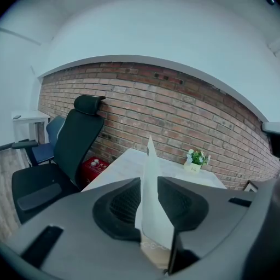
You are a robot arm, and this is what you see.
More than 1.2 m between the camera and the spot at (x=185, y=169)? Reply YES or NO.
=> NO
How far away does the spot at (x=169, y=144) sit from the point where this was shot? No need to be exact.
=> 62 cm
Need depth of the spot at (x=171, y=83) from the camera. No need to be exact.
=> 52 cm
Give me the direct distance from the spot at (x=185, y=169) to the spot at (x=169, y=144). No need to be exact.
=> 23 cm
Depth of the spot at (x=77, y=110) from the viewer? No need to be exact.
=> 60 cm
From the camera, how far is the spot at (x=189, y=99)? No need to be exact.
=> 52 cm
